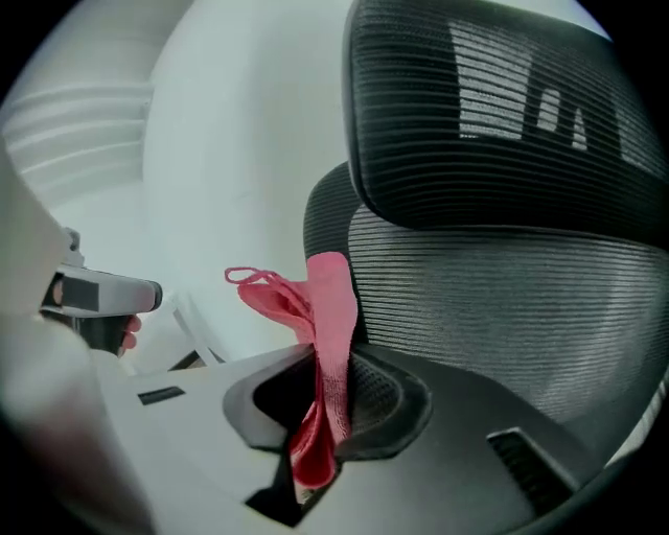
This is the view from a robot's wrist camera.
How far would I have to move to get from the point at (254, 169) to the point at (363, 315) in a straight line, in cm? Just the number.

27.9

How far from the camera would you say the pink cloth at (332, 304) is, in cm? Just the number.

9.3

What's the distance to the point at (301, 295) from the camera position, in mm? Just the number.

107

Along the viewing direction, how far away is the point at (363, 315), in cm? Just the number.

14.7

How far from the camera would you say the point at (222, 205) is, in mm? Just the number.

291

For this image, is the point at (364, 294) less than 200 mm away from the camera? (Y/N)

Y

